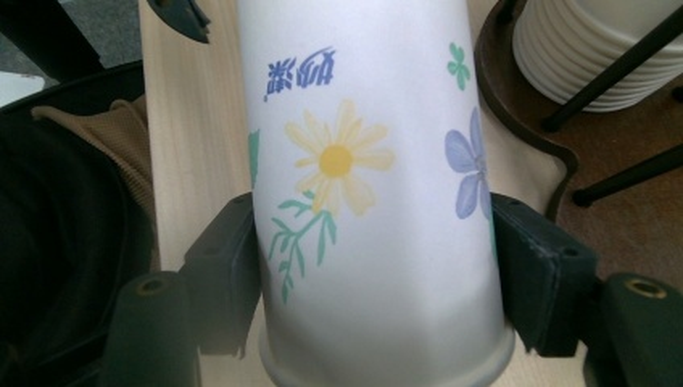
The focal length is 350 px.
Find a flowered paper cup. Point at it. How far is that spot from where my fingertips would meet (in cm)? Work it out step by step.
Where the fingertips would meet: pixel (368, 213), depth ~ 11.2 cm
Flowered paper cup: pixel (385, 318), depth ~ 5.6 cm
Forward = object depth - fingertip depth = 5.6 - 11.2 = -5.6 cm
Right of the fingertips ~ -0.2 cm
Down from the fingertips ~ 1.4 cm
Straight-line distance = sqrt(forward**2 + right**2 + down**2) = sqrt((-5.6)**2 + (-0.2)**2 + 1.4**2) = 5.8 cm
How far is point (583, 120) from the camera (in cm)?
16.7
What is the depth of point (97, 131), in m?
0.277
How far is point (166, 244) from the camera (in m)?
0.173
